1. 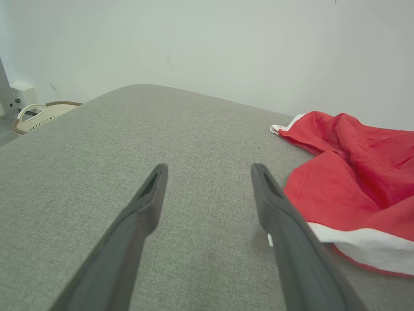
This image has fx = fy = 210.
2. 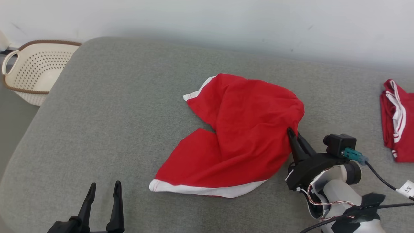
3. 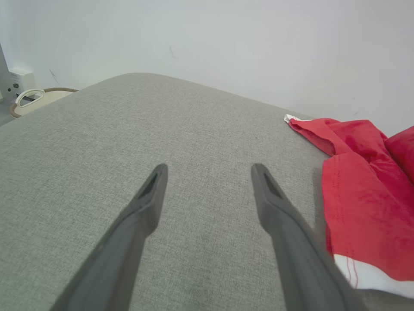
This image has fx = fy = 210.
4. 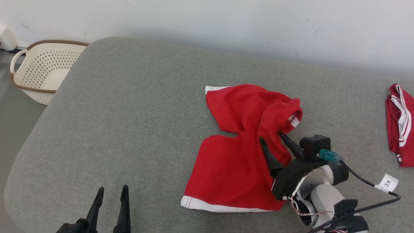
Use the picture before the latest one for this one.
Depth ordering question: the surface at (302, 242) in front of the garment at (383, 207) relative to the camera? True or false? True.
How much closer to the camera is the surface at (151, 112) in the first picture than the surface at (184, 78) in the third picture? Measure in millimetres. 281 mm.
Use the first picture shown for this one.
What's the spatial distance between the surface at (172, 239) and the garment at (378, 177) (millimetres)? 224 mm.
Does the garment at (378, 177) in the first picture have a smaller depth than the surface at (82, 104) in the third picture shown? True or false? True.
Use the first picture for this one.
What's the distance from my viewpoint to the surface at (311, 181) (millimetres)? 228 mm.
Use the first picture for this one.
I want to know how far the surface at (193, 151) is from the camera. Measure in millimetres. 263 mm.
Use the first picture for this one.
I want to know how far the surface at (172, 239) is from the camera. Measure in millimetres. 177 mm.
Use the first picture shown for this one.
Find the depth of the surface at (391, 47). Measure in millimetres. 470 mm.
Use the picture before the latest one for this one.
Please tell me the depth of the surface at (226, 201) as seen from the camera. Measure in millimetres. 201 mm.
